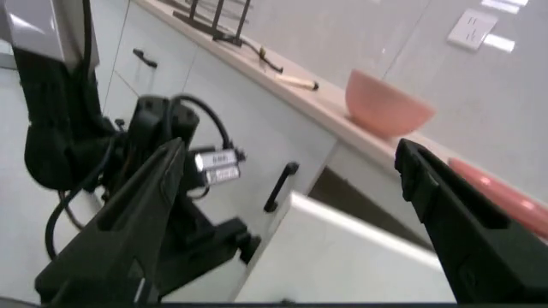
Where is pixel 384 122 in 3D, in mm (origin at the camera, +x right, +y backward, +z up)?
(166, -407, 46)

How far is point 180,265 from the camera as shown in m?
0.22

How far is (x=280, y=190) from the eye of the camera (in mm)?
476

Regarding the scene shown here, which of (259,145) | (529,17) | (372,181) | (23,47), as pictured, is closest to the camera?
(23,47)

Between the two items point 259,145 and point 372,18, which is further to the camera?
point 372,18

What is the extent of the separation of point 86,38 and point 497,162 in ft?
3.12

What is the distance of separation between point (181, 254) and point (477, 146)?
873mm

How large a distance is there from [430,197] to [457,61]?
91.5 centimetres

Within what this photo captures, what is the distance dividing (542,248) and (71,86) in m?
0.35

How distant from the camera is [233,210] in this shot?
55.5 centimetres

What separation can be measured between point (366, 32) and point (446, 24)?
0.25 metres

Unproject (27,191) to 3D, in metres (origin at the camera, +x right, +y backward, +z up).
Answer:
(-0.890, -1.022, -0.136)

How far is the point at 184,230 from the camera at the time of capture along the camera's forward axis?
0.743 feet

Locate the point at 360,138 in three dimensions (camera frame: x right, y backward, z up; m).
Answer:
(0.119, -0.371, 0.021)

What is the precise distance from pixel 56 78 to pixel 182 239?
201mm

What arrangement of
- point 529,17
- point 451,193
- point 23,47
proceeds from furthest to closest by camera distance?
point 529,17
point 23,47
point 451,193

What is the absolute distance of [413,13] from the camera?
87.9 centimetres

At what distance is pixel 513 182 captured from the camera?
0.74 metres

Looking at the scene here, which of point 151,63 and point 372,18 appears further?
point 372,18

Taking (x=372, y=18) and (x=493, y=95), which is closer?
(x=493, y=95)

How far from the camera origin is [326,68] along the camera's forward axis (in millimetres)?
1083

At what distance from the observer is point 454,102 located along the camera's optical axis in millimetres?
816

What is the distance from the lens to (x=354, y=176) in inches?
15.42
